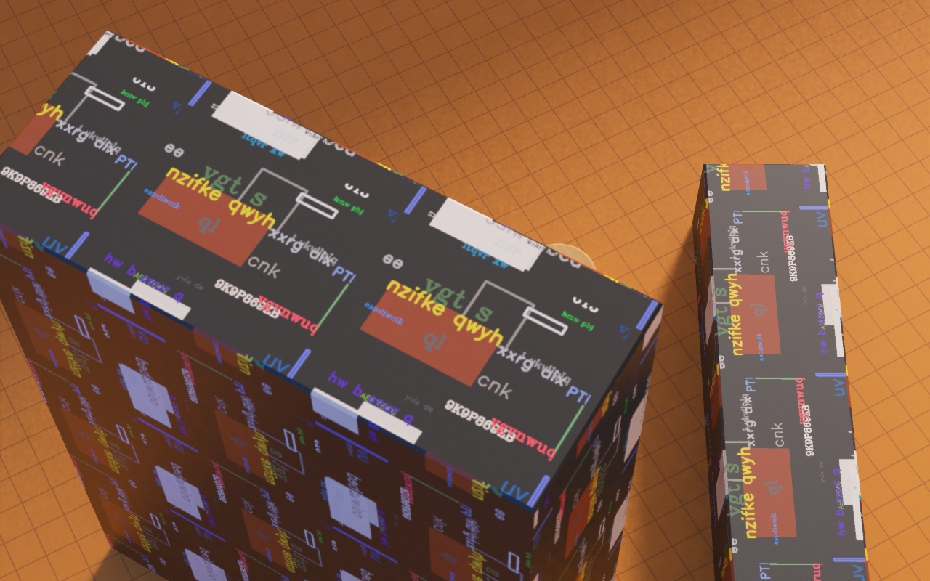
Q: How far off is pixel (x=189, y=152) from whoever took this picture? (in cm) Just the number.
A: 43.6
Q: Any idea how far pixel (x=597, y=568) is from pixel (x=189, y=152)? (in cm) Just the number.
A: 16.9
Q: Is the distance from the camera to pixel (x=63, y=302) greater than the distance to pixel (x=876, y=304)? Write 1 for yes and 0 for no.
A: 0
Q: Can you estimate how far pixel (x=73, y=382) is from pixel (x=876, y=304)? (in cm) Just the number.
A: 29.8
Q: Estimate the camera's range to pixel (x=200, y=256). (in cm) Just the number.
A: 42.2
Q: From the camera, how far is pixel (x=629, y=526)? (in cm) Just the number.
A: 61.3
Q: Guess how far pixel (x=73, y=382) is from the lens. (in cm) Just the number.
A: 49.0
